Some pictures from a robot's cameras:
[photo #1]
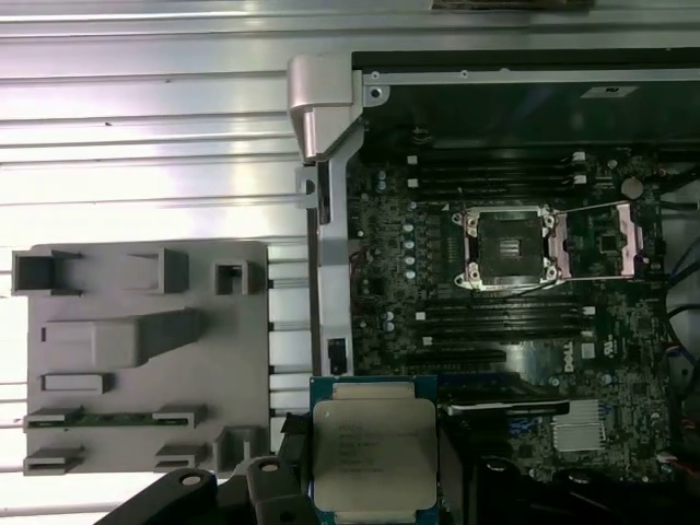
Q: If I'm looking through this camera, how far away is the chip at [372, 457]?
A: The distance between the lens and the chip at [372, 457] is 144mm.
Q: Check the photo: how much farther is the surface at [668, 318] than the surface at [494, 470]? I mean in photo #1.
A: From the camera, the surface at [668, 318] is more distant than the surface at [494, 470] by 280mm.
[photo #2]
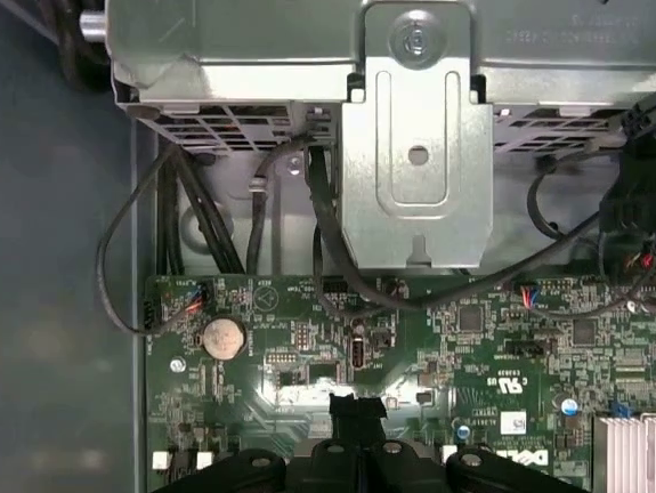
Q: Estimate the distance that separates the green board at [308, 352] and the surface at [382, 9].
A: From the green board at [308, 352] to the surface at [382, 9] it is 157mm.
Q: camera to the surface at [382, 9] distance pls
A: The depth of the surface at [382, 9] is 143mm.
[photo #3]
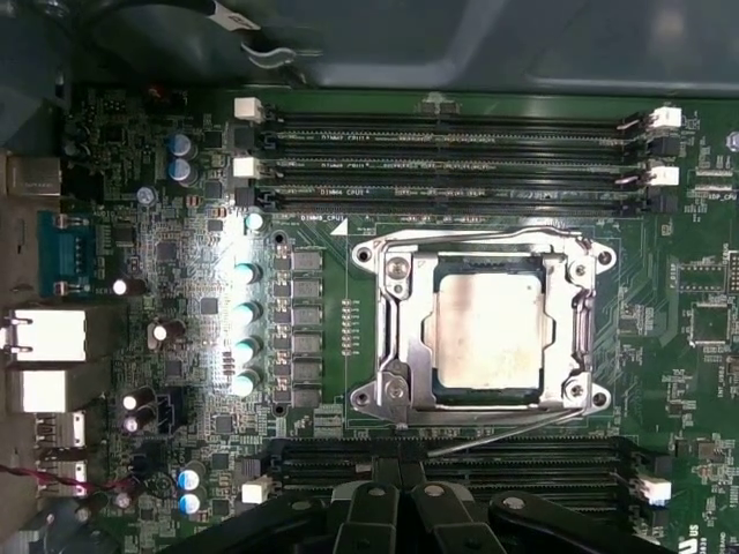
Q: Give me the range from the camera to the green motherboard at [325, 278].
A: The depth of the green motherboard at [325, 278] is 178mm.
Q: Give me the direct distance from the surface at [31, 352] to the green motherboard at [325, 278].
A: The Euclidean distance from the surface at [31, 352] to the green motherboard at [325, 278] measures 100mm.
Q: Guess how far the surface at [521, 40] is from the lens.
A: The estimated depth of the surface at [521, 40] from the camera is 141mm.
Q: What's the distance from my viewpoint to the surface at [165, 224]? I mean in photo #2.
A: The surface at [165, 224] appears at a camera distance of 241mm.
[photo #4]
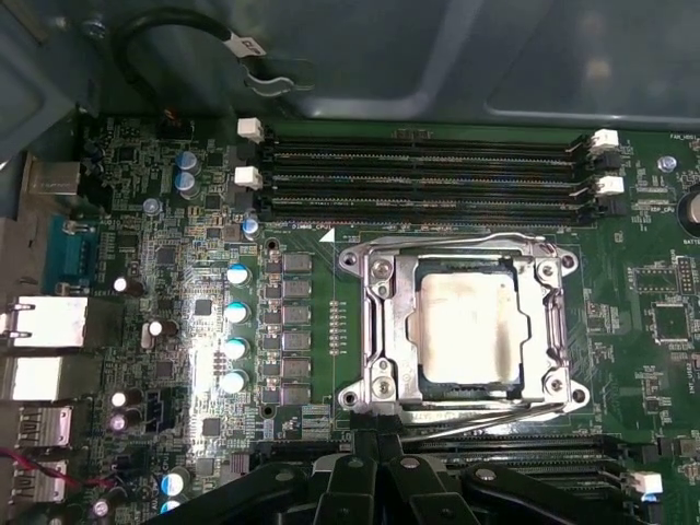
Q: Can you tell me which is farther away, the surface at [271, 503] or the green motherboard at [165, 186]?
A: Given the surface at [271, 503] and the green motherboard at [165, 186], the farther one from the lens is the green motherboard at [165, 186].
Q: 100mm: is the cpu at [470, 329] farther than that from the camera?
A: yes
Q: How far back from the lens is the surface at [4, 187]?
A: Seen from the camera, the surface at [4, 187] lies at a depth of 143mm.
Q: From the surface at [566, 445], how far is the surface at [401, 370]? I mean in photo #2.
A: The segment joining the surface at [566, 445] and the surface at [401, 370] has a length of 94mm.
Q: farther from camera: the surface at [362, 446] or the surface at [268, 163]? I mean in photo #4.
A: Between the surface at [362, 446] and the surface at [268, 163], the one lying at greater depth is the surface at [268, 163].
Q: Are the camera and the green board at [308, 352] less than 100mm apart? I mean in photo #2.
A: no
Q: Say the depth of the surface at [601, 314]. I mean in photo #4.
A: As far as I can tell, the surface at [601, 314] is 186mm from the camera.
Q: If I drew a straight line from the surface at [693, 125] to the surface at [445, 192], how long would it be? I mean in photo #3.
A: Straight-line distance, the surface at [693, 125] to the surface at [445, 192]: 103mm.
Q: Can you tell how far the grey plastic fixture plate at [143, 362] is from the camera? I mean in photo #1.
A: The grey plastic fixture plate at [143, 362] appears at a camera distance of 265mm.
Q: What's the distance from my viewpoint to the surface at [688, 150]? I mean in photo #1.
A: From the lens, the surface at [688, 150] is about 409mm away.
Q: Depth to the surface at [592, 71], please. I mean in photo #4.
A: The depth at the surface at [592, 71] is 162mm.
